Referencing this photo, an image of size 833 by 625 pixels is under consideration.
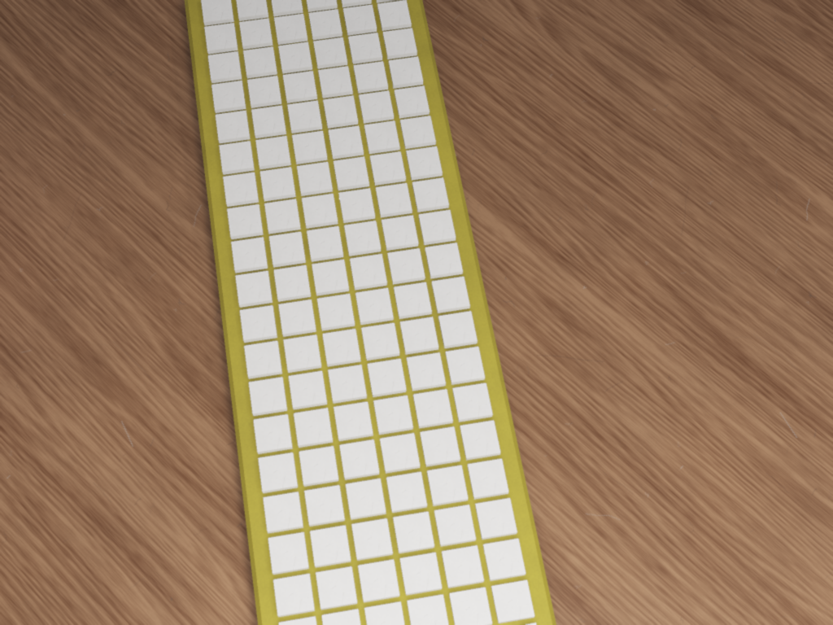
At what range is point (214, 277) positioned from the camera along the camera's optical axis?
2.065 ft

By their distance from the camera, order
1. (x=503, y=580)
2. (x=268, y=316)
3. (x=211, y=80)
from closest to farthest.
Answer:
(x=503, y=580)
(x=268, y=316)
(x=211, y=80)

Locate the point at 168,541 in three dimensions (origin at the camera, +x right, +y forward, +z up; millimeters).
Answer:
(-115, 574, -106)

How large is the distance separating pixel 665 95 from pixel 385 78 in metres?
0.154

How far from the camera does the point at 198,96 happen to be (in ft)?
2.157

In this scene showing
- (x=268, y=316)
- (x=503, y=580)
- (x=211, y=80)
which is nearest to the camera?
(x=503, y=580)

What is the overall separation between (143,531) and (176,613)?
4.1 cm

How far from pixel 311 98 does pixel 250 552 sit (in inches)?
9.56

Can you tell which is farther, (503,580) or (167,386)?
(167,386)

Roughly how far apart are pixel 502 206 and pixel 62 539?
10.79 inches

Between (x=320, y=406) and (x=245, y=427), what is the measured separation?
37 millimetres

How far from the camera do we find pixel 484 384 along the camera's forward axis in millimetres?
589

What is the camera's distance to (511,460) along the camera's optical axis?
57.7 centimetres

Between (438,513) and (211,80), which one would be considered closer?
(438,513)

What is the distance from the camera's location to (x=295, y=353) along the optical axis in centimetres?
59.4

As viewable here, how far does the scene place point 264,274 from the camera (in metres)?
0.611

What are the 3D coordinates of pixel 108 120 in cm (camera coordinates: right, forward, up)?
(-16.6, 66.7, 10.4)

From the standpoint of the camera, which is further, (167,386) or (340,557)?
(167,386)

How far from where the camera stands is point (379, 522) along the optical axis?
56.1 cm

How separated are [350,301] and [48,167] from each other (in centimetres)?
18.4

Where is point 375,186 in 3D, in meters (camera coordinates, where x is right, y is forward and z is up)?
(-0.021, 0.636, 0.065)

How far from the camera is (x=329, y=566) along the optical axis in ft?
1.823

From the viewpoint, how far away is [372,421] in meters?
0.584
